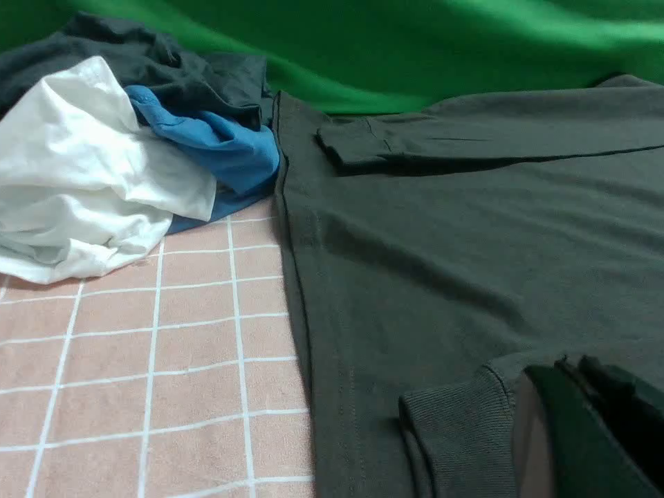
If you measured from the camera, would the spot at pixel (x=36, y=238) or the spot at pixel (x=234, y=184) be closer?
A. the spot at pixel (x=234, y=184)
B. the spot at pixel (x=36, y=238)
B
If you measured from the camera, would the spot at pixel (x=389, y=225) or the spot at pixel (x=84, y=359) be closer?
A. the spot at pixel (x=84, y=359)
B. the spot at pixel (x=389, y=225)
A
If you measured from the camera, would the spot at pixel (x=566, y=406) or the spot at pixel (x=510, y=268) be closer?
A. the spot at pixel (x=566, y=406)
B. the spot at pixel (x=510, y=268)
A
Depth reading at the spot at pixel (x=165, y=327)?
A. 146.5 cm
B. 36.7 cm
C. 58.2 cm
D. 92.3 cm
B
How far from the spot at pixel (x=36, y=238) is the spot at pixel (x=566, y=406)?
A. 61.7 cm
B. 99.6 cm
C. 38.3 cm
C
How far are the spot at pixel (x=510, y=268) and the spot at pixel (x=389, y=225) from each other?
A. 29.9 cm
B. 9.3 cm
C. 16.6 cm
B
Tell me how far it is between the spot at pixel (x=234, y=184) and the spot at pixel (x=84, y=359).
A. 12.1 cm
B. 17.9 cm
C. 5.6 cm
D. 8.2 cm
B
